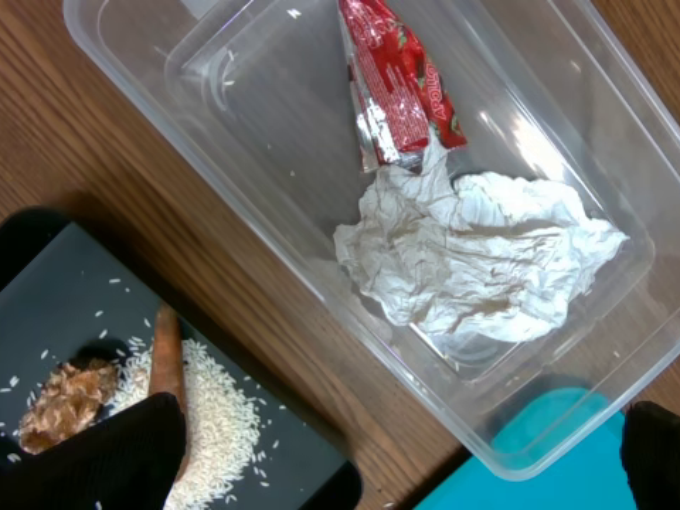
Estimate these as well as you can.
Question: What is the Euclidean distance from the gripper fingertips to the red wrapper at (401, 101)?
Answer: approx. 8.5 inches

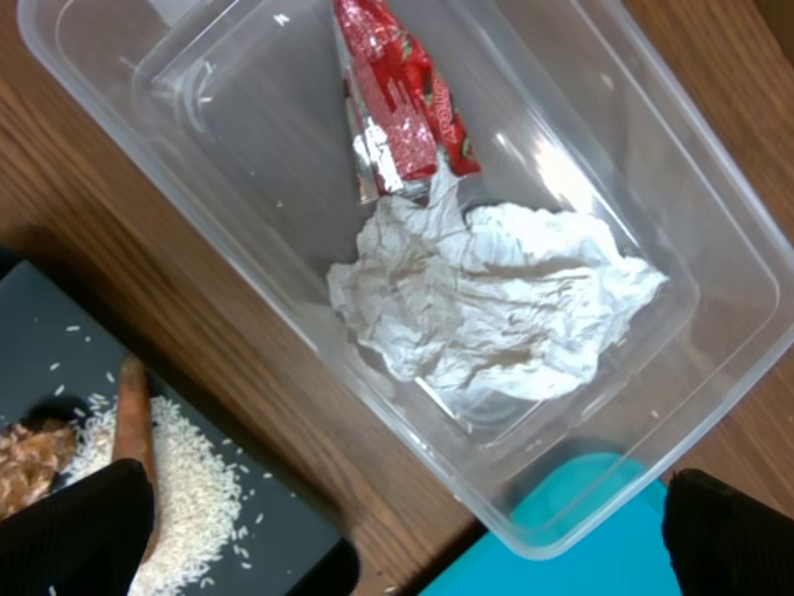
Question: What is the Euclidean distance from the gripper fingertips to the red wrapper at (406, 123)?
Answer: approx. 8.6 inches

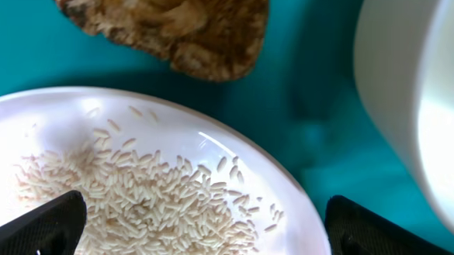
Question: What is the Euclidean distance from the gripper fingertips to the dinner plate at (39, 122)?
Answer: approx. 2.8 inches

